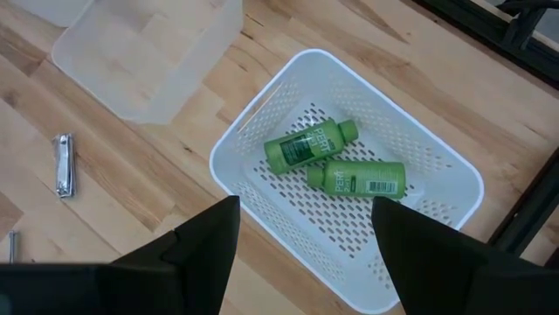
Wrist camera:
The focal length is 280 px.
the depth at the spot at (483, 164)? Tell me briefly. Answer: Approximately 0.303 meters.
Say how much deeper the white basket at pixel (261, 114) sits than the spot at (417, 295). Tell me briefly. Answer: That's about 0.195 meters.
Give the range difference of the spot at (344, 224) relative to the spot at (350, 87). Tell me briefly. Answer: It's 0.052 meters farther away.
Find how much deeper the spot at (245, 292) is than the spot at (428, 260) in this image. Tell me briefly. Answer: Estimated 0.242 meters.
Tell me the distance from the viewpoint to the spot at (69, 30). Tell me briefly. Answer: 0.338 meters from the camera.
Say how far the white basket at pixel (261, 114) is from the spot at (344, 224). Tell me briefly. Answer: Somewhere around 0.148 meters.
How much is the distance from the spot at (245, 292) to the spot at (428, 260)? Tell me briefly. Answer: Roughly 0.281 meters.
